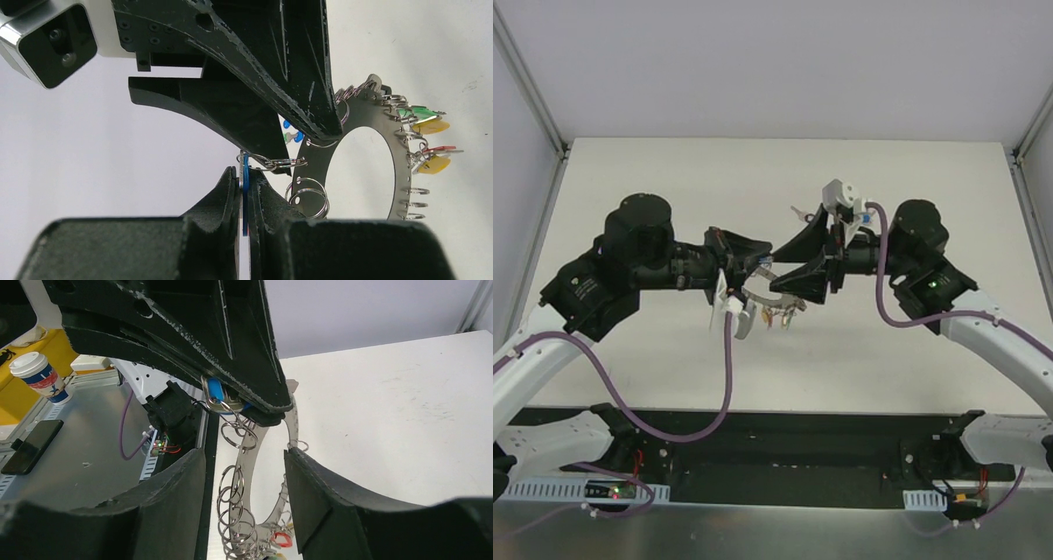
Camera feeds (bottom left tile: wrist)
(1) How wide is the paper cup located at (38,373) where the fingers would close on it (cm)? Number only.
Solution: 8.5
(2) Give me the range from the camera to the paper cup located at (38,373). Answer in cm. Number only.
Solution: 68.6
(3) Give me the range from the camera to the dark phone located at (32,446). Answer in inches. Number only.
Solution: 25.3
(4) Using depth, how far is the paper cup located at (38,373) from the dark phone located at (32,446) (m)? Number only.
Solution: 0.202
